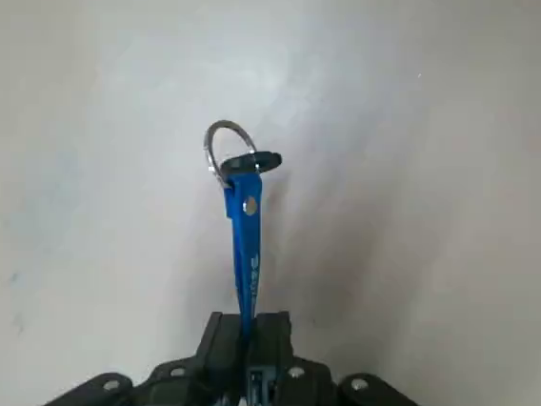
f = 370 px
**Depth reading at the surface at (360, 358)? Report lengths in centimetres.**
27.3

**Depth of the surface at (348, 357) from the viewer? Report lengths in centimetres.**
27.3

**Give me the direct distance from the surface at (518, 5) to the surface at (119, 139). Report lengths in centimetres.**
28.2

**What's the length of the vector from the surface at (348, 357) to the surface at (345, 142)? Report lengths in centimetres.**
16.0

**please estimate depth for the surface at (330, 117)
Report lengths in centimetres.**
25.3

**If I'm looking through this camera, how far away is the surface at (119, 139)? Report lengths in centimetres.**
25.6

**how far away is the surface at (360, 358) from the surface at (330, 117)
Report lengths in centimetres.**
17.9

